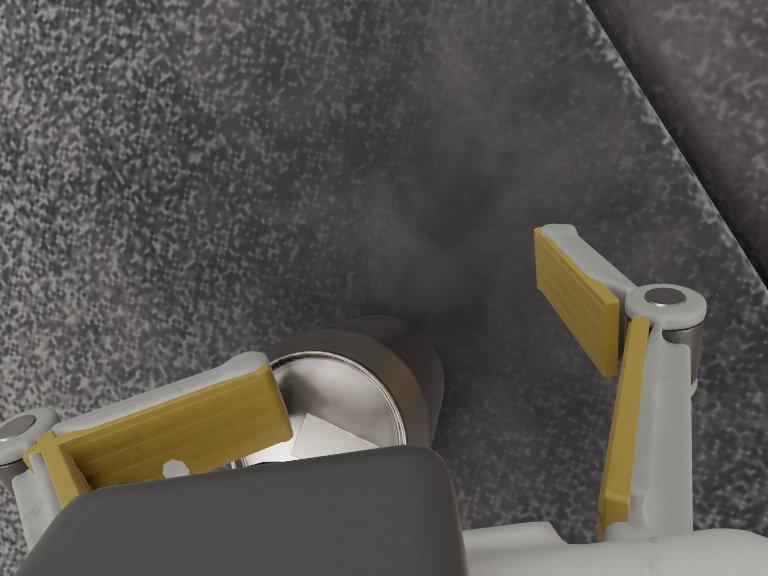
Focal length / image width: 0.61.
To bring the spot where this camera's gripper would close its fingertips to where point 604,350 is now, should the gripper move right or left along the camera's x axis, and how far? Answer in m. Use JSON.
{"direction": "right", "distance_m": 0.060}

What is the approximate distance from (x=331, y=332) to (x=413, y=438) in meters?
0.041

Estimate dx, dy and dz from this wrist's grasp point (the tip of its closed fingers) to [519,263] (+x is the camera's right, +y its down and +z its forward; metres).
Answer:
(0.068, -0.015, 0.062)

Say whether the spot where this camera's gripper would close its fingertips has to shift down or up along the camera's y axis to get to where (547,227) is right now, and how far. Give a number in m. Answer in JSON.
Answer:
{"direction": "up", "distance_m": 0.024}

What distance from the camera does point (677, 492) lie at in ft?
0.252

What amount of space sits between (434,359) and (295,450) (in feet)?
0.283

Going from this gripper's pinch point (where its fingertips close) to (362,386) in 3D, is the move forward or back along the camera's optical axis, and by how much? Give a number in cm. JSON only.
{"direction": "back", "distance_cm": 3.3}

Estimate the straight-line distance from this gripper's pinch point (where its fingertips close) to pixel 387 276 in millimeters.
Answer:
74

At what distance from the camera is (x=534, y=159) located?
23.0 cm

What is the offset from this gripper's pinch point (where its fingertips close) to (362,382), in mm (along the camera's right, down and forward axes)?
(-5, 25, -33)

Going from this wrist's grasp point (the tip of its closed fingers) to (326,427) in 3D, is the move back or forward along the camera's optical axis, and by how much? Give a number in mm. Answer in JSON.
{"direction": "back", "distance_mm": 33}

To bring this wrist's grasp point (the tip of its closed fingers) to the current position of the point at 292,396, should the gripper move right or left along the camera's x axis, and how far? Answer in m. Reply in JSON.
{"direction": "left", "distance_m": 0.026}

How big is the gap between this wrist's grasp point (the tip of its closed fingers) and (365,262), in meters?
0.077

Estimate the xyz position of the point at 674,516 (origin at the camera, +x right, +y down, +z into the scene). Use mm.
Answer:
(45, 35, 73)

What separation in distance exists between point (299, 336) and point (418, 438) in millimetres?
49

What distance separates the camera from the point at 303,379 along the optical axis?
14.3 centimetres

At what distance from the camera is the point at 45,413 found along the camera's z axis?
0.121 meters

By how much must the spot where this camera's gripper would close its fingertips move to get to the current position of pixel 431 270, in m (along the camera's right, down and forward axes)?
(0.026, -0.012, 0.069)

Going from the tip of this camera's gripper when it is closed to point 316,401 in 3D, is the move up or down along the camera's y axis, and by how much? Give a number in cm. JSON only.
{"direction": "down", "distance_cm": 3.1}

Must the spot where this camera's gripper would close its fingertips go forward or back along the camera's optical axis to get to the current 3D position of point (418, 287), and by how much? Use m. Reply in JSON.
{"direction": "forward", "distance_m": 0.071}
